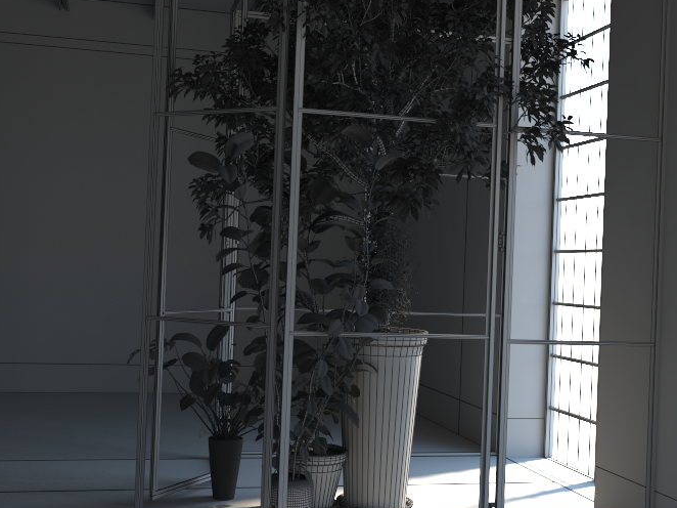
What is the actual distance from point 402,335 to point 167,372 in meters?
5.97

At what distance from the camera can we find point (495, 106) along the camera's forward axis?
4.82 m

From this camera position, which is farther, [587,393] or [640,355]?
[587,393]

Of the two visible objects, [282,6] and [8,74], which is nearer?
[282,6]

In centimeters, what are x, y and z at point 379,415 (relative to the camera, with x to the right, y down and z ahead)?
(25, 96, 542)

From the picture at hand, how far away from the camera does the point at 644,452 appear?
513cm

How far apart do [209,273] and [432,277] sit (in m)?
2.65

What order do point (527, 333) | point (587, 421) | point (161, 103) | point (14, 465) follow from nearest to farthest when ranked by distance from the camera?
1. point (14, 465)
2. point (587, 421)
3. point (527, 333)
4. point (161, 103)

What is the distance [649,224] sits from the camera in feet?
17.0

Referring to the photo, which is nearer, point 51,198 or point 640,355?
point 640,355

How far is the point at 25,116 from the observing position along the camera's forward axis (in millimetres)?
9780

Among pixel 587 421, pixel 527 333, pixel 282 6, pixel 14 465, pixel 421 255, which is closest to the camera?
pixel 282 6

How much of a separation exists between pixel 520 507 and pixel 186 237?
219 inches

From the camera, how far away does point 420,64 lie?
5.28 meters

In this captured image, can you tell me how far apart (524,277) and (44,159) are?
544cm

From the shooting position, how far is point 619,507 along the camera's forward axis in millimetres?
5351

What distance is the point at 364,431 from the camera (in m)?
5.44

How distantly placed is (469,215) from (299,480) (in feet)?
12.7

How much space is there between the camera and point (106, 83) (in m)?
9.99

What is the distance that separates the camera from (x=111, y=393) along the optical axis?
991 cm

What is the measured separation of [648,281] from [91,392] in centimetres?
667

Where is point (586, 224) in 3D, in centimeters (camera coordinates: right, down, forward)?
(190, -22, 697)

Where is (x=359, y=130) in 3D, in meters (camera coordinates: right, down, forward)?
(0.10, -0.61, 4.48)
